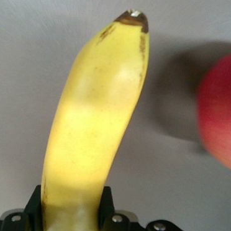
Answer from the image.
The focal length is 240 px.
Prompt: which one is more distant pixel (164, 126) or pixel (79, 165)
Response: pixel (164, 126)

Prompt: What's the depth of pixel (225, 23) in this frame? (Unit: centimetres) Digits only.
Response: 17.7

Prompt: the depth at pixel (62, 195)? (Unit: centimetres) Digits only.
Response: 12.3

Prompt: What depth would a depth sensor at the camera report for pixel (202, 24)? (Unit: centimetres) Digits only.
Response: 17.7

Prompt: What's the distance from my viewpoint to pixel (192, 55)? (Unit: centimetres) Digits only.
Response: 18.4

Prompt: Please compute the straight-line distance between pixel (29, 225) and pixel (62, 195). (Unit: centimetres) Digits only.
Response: 2.1

